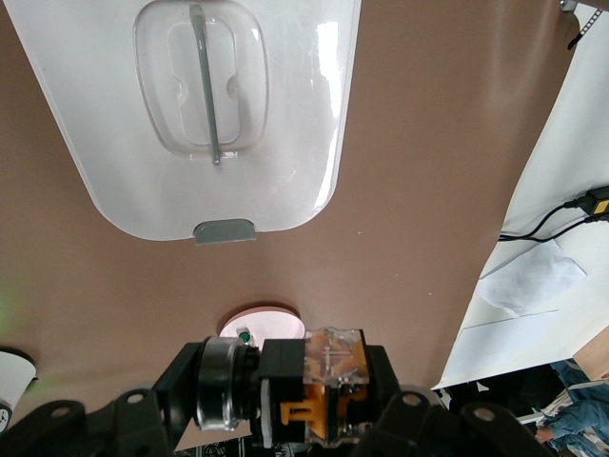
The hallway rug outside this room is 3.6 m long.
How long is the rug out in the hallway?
The hallway rug is 3.6 m long.
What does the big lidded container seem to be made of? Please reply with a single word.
Plastic
Could you estimate how far the spot at pixel column 401, row 147 is from the camera (centimetres)? Roughly is fine. Answer in JSON.
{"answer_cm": 55}
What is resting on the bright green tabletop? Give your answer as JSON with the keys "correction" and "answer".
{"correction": "The tabletop is brown, not bright green.", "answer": "A white lidded container is among the things resting on it."}
Tell me the distance from the camera to the spot at pixel column 114, row 157. I need it in centimetres. Roughly is fine. Answer in JSON.
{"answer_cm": 31}
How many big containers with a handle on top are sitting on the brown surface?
Just one
Estimate how far from the lens the spot at column 329, row 380 is. I need it in centimetres. Roughly is fine. Answer in JSON.
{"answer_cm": 13}
Identify whichever of the spot at pixel column 277, row 352 and the spot at pixel column 460, row 260 lies farther from the camera. Answer in JSON.
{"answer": "spot at pixel column 460, row 260"}
